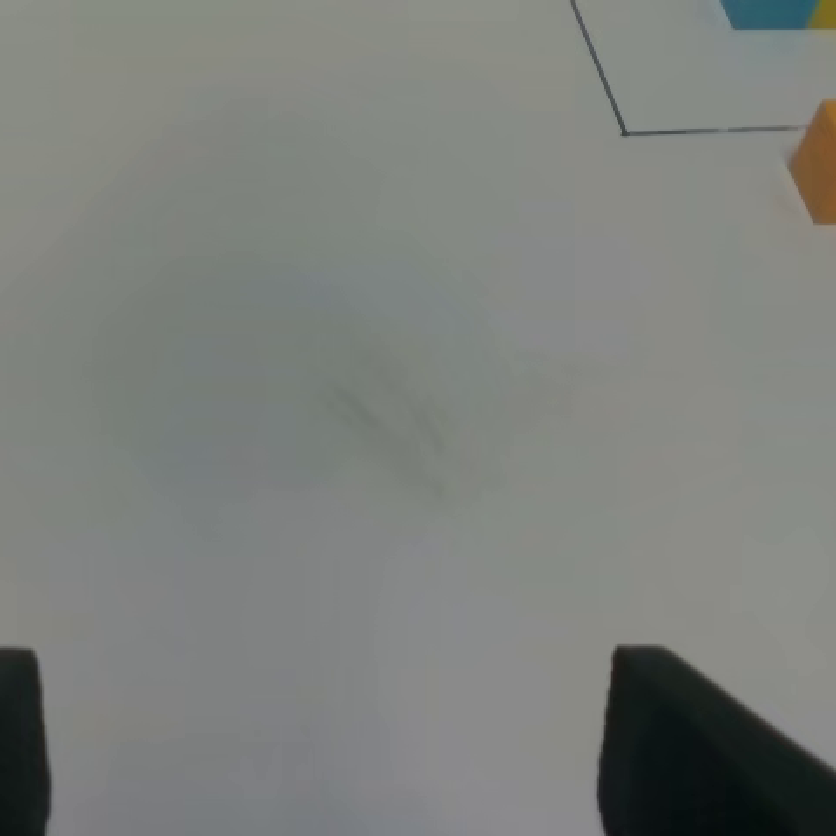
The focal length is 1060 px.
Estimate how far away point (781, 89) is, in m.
0.55
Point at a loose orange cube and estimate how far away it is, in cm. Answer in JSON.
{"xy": [826, 161], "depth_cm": 48.9}
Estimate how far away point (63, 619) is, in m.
0.37
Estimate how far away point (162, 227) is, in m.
0.48
